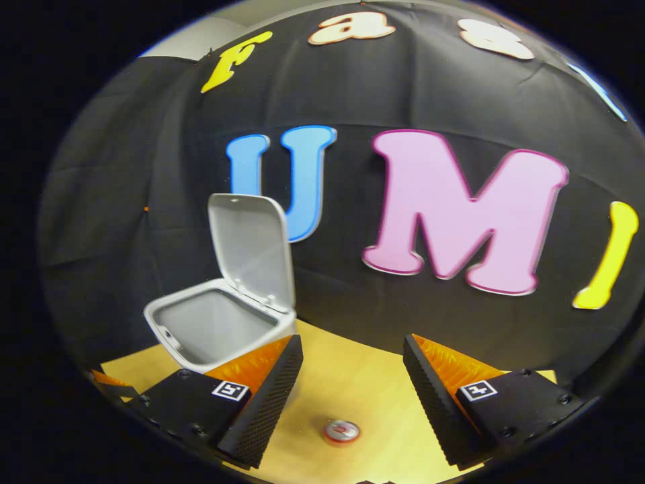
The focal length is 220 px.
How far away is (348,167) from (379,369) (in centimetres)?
56.6

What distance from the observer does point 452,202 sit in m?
0.303

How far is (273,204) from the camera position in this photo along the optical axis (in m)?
0.264

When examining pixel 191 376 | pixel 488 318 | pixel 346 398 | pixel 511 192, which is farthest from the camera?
pixel 346 398

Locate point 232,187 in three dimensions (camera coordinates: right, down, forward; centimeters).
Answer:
(-26.0, -17.8, 56.7)

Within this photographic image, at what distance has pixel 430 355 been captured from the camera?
97 mm

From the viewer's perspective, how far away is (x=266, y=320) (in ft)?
1.124

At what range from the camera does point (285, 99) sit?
39.5cm

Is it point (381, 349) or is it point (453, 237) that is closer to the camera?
point (453, 237)

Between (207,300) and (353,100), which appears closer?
(353,100)

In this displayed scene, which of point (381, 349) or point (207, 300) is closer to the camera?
point (207, 300)

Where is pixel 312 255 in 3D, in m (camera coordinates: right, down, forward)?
(-0.024, 0.034, 0.497)

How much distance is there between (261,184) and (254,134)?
155mm

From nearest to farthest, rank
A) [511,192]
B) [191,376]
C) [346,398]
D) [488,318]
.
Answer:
[191,376], [511,192], [488,318], [346,398]

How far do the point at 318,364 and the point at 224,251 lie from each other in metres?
0.412

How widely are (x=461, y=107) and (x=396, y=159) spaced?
0.172m

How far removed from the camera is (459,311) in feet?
1.178

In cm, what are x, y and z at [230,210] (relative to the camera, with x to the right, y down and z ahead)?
(-15.1, -5.9, 32.8)

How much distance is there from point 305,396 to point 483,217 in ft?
1.862

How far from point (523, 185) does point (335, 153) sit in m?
0.348

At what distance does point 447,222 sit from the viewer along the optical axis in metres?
0.318

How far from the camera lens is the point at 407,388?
39.1cm

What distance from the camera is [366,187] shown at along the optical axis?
1.236 ft
